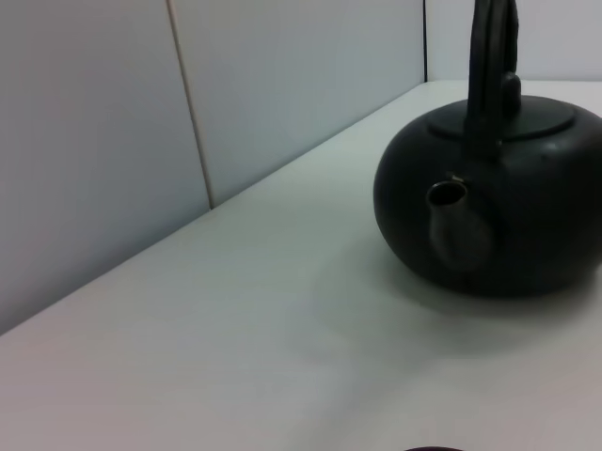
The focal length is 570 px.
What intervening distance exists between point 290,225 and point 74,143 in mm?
156

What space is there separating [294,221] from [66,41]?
19.2cm

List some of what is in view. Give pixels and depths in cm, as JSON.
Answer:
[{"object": "teapot", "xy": [509, 206], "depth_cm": 26.4}]

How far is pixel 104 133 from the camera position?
0.381 meters

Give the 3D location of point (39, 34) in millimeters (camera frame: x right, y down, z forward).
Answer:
(-147, -112, 333)

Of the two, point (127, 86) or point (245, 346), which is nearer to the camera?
point (245, 346)

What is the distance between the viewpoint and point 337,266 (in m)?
0.360

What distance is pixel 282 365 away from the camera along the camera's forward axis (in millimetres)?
283

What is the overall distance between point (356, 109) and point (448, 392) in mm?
423

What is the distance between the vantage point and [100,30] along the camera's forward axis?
36.2 centimetres

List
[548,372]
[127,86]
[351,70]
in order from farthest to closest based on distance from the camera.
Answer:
[351,70]
[127,86]
[548,372]

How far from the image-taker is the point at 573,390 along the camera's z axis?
9.55 inches

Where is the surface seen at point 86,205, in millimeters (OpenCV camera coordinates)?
(-138, -15, 381)

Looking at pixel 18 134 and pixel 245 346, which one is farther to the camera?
pixel 18 134

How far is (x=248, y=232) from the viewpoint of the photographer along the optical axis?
1.381 feet

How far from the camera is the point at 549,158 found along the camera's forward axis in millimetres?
266

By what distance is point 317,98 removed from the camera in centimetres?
56.0

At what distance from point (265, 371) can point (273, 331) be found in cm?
3.2
